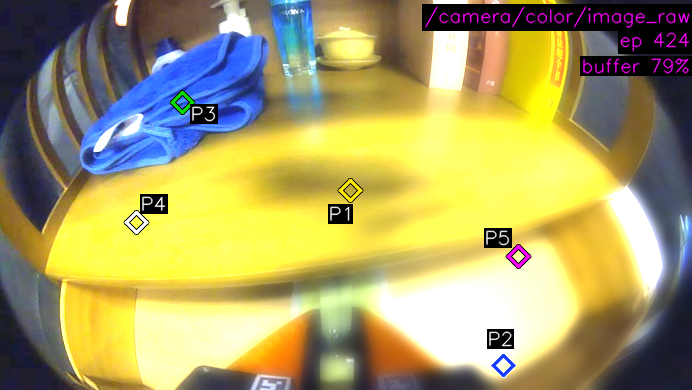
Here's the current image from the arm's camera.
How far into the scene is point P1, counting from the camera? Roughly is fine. approx. 116 mm
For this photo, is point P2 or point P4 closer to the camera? point P4
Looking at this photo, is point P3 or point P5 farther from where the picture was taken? point P5
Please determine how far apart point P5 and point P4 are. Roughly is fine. approx. 352 mm
